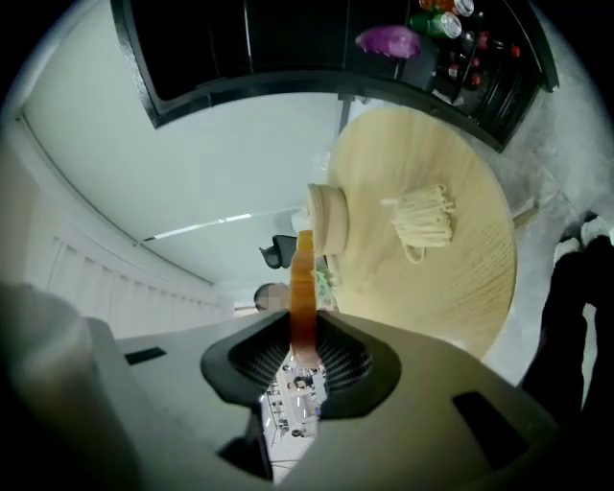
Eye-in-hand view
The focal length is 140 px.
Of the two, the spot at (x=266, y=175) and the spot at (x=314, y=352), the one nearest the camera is the spot at (x=314, y=352).
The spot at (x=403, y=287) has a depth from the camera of 0.183m.
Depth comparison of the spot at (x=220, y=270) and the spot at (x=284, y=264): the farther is the spot at (x=220, y=270).
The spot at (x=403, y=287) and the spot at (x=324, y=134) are 0.891m apart.
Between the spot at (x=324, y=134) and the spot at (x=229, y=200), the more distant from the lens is the spot at (x=229, y=200).
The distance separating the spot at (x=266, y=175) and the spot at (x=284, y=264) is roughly 0.892m.
